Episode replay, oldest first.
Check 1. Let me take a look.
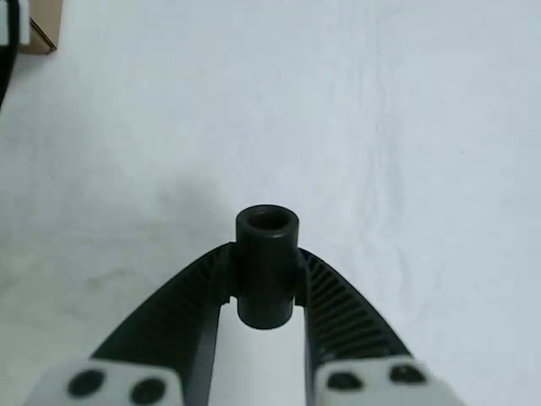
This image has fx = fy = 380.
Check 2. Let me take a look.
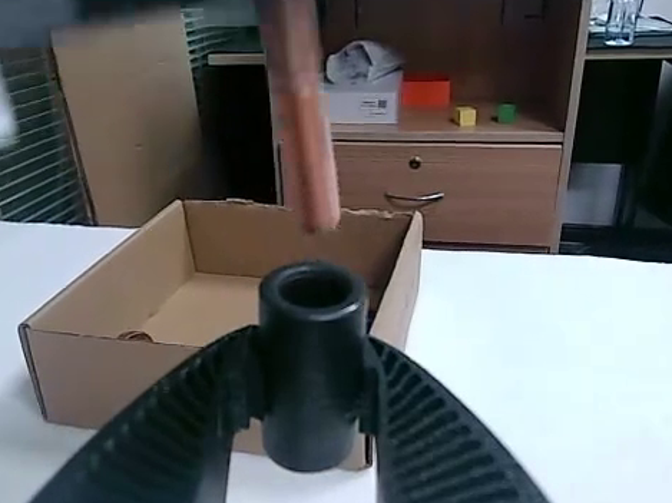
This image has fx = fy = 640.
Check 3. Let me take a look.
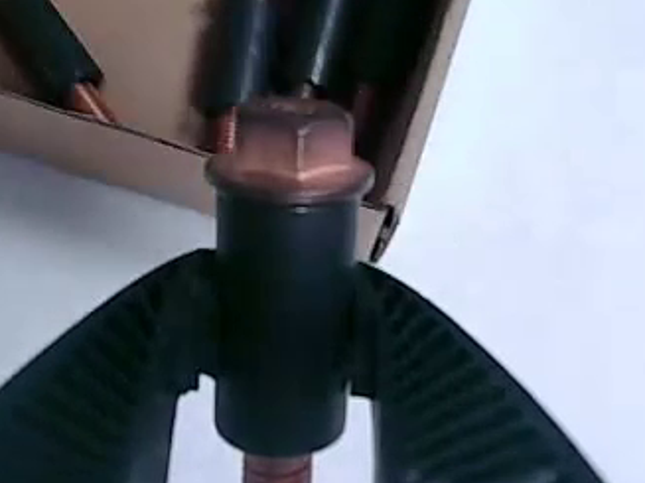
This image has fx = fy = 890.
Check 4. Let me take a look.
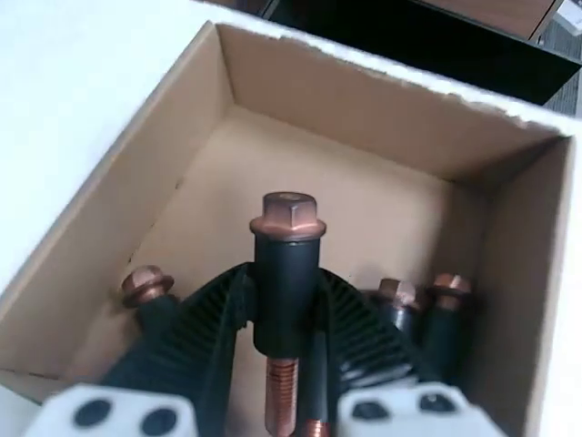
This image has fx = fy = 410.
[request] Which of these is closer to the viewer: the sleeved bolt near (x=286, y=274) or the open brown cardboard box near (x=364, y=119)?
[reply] The sleeved bolt.
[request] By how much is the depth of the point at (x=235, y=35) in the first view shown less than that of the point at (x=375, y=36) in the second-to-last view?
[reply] 0.065m.
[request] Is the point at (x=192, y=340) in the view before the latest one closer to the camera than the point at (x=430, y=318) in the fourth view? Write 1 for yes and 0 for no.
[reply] 1
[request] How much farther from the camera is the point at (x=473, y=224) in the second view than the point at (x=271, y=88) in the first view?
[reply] 1.090m.
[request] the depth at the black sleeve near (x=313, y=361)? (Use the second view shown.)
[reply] 0.123m.
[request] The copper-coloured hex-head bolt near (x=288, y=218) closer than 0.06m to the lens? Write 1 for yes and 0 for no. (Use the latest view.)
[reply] 0
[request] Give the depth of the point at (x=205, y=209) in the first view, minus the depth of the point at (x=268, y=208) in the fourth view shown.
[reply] 0.051m.
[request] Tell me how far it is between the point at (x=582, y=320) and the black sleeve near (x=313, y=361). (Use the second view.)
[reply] 0.290m.
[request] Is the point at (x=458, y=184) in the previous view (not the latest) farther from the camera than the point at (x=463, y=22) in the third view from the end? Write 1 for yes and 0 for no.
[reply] 0
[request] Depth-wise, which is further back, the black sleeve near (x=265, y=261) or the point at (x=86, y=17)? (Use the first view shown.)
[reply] The point at (x=86, y=17).
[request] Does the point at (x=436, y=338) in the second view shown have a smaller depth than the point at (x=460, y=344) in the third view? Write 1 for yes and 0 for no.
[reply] 0
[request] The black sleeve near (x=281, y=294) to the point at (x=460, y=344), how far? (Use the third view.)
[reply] 0.025m.
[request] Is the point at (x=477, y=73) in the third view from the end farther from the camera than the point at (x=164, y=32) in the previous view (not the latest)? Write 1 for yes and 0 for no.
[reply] 1
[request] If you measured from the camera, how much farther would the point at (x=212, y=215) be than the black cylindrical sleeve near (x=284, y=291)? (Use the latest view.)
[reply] 0.077m.
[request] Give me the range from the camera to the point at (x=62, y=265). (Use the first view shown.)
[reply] 0.165m.
